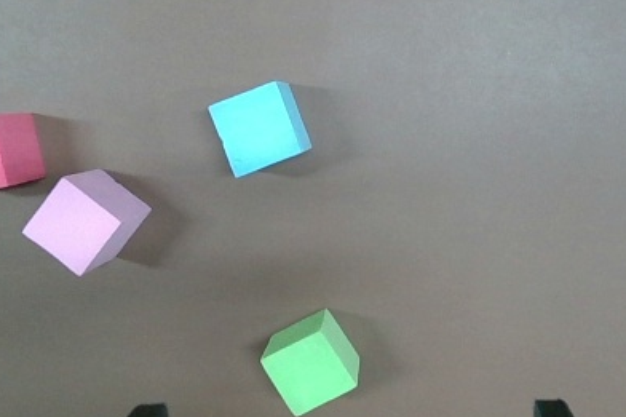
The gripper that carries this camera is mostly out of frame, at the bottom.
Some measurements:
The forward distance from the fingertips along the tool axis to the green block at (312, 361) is 340 mm.
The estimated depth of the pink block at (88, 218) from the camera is 496 mm.
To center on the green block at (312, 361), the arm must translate left.
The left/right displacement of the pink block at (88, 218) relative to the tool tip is 233 mm left.
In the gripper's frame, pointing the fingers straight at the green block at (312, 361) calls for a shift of 55 mm left and 128 mm down.
